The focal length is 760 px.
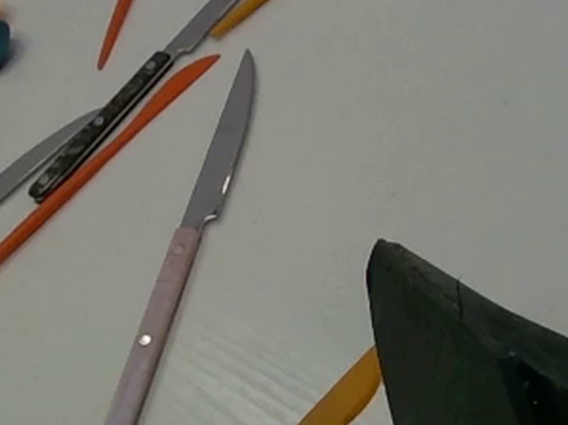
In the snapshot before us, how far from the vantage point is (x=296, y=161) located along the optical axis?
0.353m

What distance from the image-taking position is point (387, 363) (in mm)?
142

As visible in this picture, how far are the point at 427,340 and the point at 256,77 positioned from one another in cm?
29.4

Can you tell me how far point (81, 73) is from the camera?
44.9 cm

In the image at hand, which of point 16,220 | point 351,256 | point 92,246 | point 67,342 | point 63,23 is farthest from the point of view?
point 63,23

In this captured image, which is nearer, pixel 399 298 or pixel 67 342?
pixel 399 298

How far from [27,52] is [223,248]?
0.237 m

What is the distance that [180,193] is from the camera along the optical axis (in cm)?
36.7

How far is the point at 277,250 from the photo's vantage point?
329mm

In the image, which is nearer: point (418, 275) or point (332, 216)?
point (418, 275)

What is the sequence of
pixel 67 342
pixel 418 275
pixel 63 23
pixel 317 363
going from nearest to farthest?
pixel 418 275, pixel 317 363, pixel 67 342, pixel 63 23

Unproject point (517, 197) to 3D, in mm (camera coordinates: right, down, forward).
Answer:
(90, -6, 306)

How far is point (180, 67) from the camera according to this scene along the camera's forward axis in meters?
0.420

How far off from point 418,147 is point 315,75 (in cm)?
7.5

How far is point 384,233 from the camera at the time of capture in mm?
317

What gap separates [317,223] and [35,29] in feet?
0.915

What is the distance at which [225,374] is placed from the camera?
0.304 meters

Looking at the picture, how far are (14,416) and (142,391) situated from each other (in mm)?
65

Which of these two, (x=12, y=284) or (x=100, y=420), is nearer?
(x=100, y=420)

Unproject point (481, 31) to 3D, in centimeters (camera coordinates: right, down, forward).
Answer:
(9.2, -8.5, 36.0)

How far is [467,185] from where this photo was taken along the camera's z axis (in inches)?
12.44

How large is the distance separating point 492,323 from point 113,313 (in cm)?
25.9

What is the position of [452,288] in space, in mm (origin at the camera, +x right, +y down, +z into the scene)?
(26, 12, 120)
